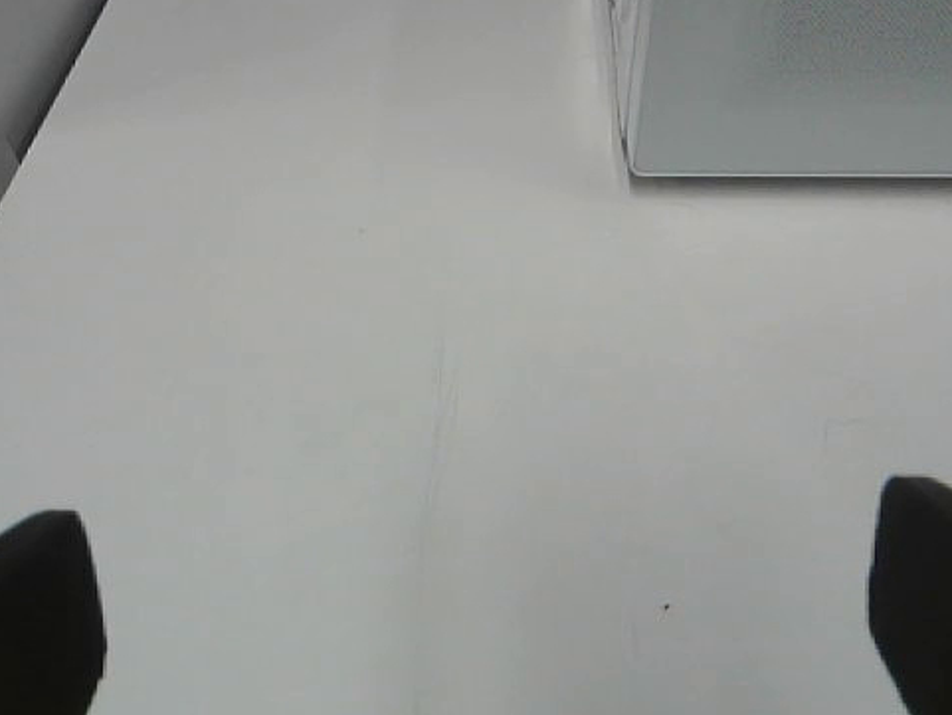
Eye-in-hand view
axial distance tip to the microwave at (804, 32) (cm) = 38
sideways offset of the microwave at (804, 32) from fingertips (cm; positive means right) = 15
